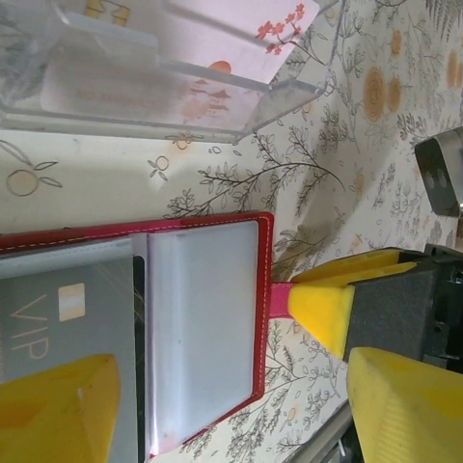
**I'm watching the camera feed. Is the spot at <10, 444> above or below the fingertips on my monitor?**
below

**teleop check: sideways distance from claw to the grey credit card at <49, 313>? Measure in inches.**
left: 2.2 in

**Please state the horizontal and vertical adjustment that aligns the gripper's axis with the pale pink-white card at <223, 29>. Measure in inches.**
left: 0.1 in; up: 3.1 in

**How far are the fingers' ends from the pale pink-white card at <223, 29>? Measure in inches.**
3.9 in

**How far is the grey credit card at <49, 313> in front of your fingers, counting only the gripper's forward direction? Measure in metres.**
0.021 m

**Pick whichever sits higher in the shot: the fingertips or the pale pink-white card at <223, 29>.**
the pale pink-white card at <223, 29>

